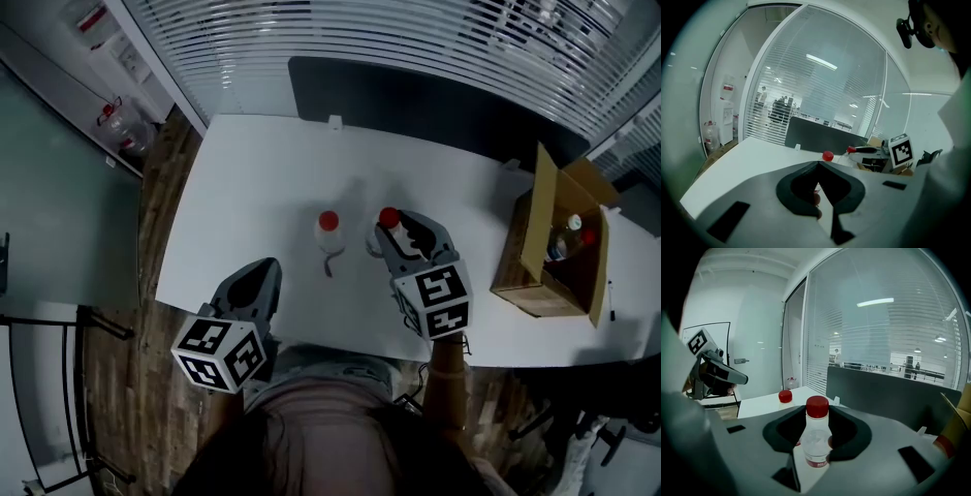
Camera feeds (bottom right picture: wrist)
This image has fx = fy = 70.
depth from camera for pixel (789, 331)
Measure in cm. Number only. 173.3
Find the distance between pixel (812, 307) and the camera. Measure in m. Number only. 0.645
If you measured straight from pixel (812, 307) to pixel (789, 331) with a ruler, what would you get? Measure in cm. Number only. 132.4
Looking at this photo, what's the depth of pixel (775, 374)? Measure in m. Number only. 1.437
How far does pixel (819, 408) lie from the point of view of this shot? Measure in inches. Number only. 3.7
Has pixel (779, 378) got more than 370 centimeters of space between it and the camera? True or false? False
